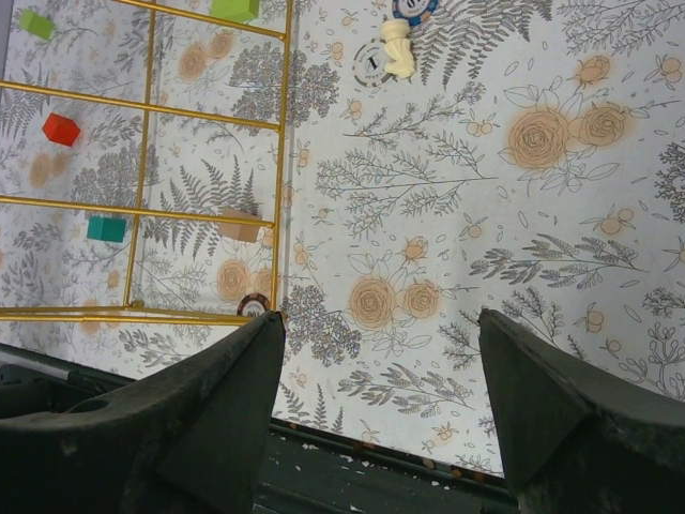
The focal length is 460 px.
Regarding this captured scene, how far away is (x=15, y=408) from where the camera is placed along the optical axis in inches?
20.42

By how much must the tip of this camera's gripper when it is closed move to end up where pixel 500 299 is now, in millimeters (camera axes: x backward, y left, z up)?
(-167, -98, -10)

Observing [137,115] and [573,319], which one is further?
[137,115]

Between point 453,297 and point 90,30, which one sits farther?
point 90,30

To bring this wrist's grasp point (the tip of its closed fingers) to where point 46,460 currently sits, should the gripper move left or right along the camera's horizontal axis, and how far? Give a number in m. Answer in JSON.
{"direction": "left", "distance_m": 0.044}

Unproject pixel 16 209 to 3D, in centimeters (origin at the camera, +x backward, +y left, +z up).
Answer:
(-64.9, 43.0, 6.3)

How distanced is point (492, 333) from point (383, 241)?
242mm

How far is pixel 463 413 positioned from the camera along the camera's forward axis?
0.322 meters

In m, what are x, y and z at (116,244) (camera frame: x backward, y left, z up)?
(-0.536, 0.250, 0.013)

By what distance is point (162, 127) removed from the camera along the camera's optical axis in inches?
20.24

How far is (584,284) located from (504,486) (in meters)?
0.149

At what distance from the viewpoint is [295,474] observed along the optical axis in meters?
0.388

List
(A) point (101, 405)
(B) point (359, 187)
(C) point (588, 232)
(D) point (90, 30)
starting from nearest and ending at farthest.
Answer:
(A) point (101, 405) → (C) point (588, 232) → (B) point (359, 187) → (D) point (90, 30)

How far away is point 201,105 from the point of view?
486mm

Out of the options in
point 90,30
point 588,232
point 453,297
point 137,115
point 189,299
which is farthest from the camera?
point 90,30

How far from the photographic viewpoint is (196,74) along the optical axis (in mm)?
494

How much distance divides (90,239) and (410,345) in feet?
1.354

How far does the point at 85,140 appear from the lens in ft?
1.917

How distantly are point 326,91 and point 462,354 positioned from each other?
25.1 centimetres

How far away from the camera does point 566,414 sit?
0.242 ft

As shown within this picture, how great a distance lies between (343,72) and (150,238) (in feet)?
0.880

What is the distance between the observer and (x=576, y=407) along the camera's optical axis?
0.070 metres

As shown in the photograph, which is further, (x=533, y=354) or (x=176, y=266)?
(x=176, y=266)

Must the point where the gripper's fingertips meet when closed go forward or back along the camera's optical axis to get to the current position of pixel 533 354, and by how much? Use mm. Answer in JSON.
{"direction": "back", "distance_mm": 52}

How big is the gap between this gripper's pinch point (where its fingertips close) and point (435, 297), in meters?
0.200

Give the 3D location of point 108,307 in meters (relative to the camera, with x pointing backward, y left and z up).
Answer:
(-0.529, 0.255, -0.056)

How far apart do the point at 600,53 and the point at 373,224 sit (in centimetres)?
20.1
